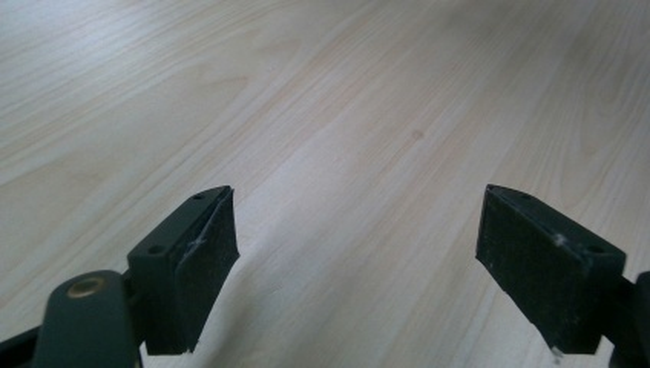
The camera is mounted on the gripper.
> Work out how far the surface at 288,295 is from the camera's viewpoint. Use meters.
0.128
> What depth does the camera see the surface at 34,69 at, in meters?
0.156
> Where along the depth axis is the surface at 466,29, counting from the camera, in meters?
0.221
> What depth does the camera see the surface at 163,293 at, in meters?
0.066
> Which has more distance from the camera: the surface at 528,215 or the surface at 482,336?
surface at 482,336
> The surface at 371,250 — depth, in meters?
0.142
